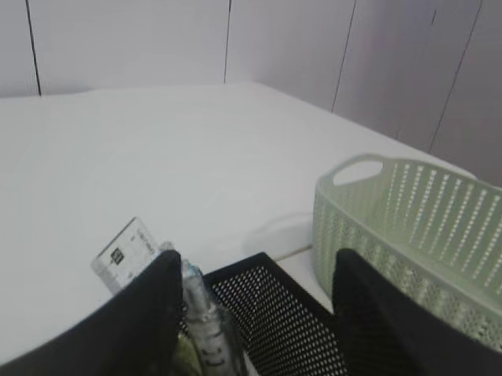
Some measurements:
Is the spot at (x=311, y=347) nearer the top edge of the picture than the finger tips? No.
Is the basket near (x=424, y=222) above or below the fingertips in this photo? Above.
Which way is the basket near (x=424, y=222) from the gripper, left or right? Right.
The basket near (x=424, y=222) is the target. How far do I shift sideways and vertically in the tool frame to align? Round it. Right: 6 in; down: 4 in.
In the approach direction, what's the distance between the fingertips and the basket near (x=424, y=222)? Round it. Roughly 9 in.
